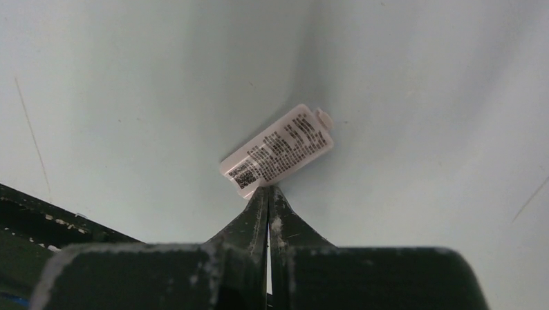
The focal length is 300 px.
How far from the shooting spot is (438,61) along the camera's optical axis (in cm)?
11.9

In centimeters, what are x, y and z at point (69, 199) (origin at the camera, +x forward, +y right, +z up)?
(17.8, -12.5, -2.7)

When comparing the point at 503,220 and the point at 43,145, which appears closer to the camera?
the point at 503,220

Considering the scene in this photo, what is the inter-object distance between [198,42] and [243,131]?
45 millimetres

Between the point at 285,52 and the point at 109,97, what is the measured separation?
0.093 meters

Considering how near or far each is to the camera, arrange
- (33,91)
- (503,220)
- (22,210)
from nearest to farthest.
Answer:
(503,220), (33,91), (22,210)

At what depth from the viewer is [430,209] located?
138 mm

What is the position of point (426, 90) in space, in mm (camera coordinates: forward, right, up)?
(123, 62, 27)

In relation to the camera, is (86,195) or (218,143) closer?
(218,143)

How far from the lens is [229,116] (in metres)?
0.142

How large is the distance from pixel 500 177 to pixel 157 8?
6.61 inches

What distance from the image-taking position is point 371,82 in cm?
12.6

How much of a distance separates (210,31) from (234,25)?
0.012 meters

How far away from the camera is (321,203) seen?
14.8 centimetres

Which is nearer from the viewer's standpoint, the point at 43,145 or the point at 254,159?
the point at 254,159

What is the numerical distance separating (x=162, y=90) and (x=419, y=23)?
116 mm

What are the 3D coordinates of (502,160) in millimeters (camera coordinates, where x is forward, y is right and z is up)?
(126, 96, -2)

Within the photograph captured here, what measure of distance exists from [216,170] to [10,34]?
0.127 meters

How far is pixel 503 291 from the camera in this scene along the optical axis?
0.144 meters

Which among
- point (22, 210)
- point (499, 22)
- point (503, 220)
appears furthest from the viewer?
point (22, 210)

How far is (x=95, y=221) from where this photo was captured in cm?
18.1

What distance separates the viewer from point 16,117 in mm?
166

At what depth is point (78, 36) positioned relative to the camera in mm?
143
